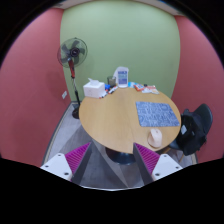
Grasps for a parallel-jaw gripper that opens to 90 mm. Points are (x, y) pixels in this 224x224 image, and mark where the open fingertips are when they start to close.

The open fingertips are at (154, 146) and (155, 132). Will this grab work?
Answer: No

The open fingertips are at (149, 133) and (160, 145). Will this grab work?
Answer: No

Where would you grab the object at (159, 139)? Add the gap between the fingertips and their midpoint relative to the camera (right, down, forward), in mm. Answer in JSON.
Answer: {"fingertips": [[147, 137], [162, 141]], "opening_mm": 88, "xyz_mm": [218, 140, 390]}

